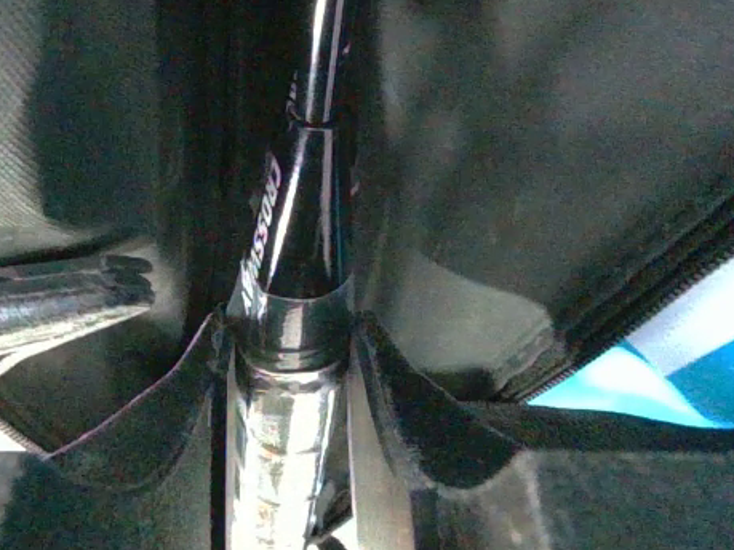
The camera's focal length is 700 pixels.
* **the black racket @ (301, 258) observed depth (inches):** 4.8
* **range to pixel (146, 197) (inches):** 4.0
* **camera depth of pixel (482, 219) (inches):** 5.8
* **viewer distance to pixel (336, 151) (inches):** 4.5
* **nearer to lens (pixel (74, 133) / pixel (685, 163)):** pixel (74, 133)
